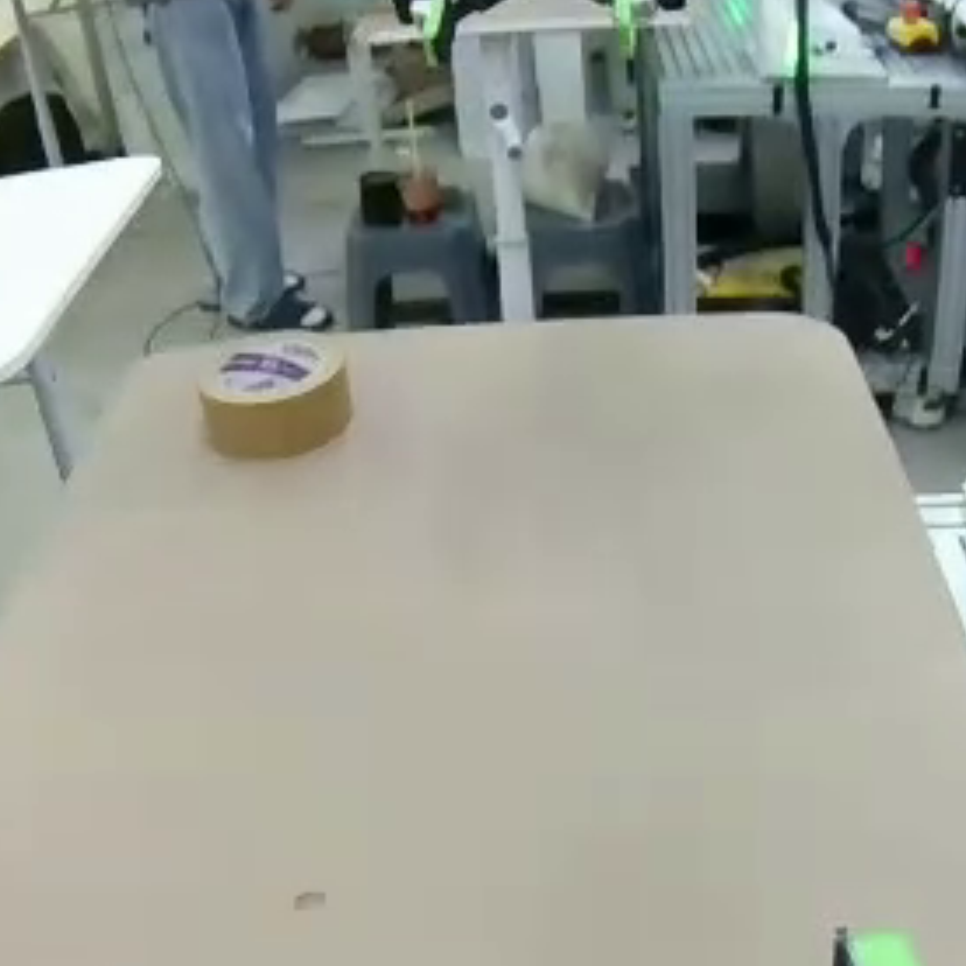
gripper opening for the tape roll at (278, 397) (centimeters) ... 10.4
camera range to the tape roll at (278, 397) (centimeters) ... 88.8
